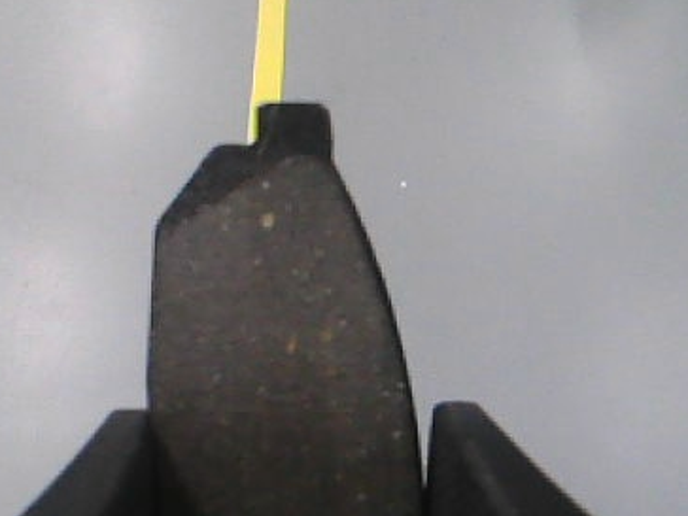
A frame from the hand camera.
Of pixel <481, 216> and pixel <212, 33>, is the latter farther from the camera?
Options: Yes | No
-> Yes
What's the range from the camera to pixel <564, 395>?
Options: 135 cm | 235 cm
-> 135 cm
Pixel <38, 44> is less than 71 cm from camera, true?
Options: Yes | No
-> No
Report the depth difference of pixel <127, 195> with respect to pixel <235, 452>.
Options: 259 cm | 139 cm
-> 139 cm
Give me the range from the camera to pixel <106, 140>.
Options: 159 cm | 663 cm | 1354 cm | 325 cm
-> 159 cm
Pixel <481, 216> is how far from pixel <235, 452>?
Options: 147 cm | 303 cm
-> 147 cm
